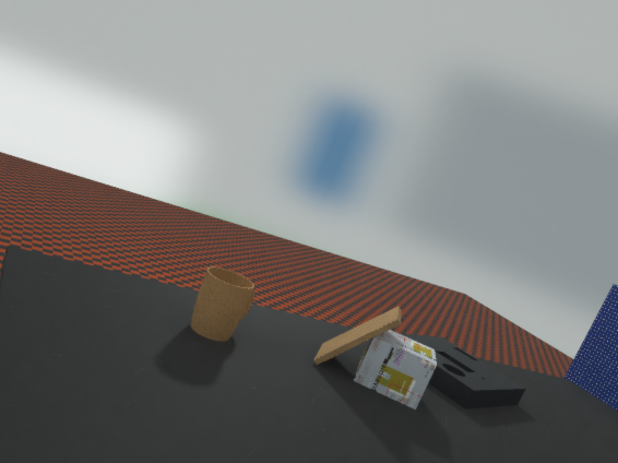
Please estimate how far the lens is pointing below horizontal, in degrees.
8

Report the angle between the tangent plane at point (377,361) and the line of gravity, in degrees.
0

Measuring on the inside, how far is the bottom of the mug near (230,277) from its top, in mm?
88

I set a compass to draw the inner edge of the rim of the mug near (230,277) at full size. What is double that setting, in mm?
71

